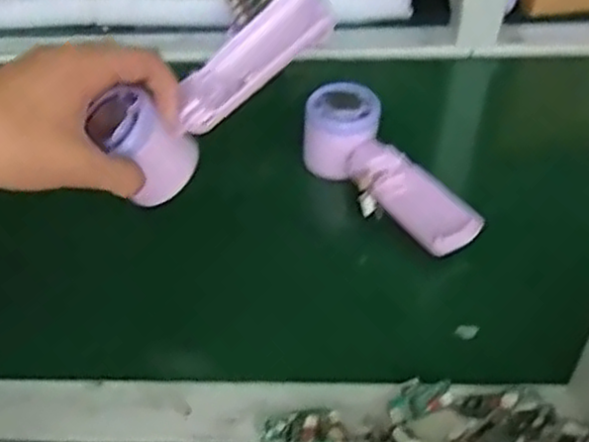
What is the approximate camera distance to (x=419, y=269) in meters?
0.843

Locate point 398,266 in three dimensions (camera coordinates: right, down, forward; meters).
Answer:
(0.116, 0.051, 0.835)

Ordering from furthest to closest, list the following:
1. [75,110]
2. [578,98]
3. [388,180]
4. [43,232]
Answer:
[578,98]
[43,232]
[388,180]
[75,110]

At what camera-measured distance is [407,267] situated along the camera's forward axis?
83.7cm

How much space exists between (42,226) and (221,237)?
191 millimetres

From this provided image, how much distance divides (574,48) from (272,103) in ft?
0.977

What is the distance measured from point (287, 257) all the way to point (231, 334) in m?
0.110

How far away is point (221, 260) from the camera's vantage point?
0.767m

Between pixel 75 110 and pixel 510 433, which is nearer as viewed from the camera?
pixel 75 110

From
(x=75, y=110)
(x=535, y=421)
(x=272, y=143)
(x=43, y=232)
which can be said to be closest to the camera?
(x=75, y=110)

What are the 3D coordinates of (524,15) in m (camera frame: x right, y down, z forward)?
(0.233, -0.209, 0.776)

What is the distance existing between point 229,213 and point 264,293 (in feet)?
0.376

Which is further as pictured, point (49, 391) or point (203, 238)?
point (203, 238)

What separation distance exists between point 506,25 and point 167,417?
53.6cm

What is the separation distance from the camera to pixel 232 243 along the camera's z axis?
2.501 feet

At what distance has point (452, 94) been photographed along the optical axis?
0.765 meters

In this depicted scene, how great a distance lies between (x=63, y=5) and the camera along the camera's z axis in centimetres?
77.4

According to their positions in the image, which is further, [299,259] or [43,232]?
[299,259]

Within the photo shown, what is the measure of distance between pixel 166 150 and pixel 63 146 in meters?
0.078

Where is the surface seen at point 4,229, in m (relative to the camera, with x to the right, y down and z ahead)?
(-0.247, 0.007, 0.606)

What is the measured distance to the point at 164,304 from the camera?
0.764 metres

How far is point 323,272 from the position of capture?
0.817 metres

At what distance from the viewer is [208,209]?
2.385 feet
